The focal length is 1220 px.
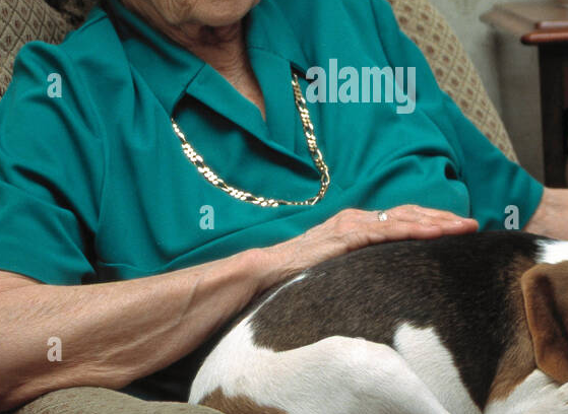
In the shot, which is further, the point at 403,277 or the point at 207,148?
the point at 207,148

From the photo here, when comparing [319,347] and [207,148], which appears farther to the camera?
[207,148]

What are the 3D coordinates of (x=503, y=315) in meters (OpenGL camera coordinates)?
(0.21, -0.10, -1.16)

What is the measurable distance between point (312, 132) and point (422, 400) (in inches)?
19.3

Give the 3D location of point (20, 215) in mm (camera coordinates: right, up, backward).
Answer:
(-264, -8, -1245)

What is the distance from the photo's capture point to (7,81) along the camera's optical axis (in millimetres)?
1509

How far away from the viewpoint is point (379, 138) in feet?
4.69

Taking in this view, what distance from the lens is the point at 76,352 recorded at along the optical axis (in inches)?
47.0

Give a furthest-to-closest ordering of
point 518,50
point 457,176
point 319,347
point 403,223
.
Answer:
1. point 518,50
2. point 457,176
3. point 403,223
4. point 319,347

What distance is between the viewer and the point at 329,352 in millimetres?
1061

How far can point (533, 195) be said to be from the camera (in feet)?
5.05

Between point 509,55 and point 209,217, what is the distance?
3.40 feet

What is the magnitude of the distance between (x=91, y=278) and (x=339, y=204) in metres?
0.28

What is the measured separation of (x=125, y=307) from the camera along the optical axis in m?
1.19

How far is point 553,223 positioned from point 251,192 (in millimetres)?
413

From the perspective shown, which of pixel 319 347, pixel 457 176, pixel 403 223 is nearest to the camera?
pixel 319 347

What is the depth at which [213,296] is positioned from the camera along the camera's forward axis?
1.22 m

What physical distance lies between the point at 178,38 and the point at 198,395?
0.47 metres

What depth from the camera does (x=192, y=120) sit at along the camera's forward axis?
55.4 inches

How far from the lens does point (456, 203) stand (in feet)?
4.68

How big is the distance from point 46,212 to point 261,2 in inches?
16.8

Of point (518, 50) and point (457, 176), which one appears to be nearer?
point (457, 176)

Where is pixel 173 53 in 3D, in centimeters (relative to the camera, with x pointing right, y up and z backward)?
(-13, 18, -142)
